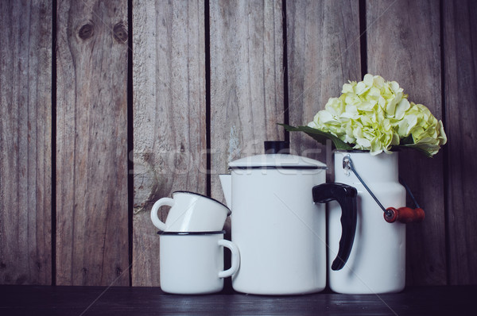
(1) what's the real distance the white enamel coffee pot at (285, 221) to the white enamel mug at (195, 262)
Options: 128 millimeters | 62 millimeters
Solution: 128 millimeters
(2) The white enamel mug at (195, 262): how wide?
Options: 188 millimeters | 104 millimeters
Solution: 104 millimeters
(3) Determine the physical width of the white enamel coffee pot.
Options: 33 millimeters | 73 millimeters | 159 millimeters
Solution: 159 millimeters
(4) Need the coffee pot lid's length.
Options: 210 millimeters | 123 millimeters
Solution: 123 millimeters
